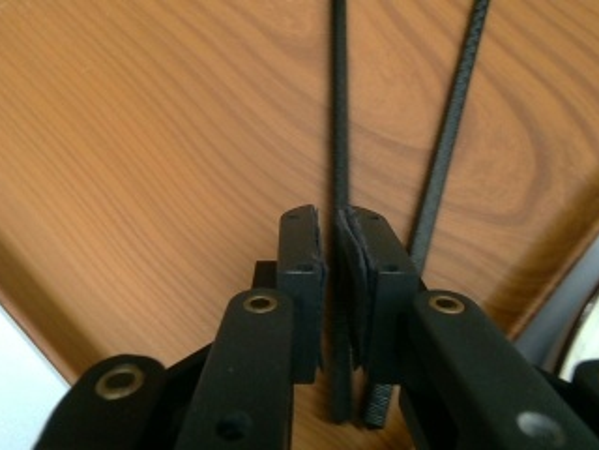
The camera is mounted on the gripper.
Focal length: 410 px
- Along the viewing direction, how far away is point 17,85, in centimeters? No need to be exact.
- 13 centimeters
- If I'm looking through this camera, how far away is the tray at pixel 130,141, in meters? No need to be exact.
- 0.12 meters
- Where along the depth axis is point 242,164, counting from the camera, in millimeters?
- 126 millimeters
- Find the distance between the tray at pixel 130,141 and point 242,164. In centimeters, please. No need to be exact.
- 4 centimeters
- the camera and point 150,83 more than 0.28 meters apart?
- no
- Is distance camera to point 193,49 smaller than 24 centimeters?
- yes
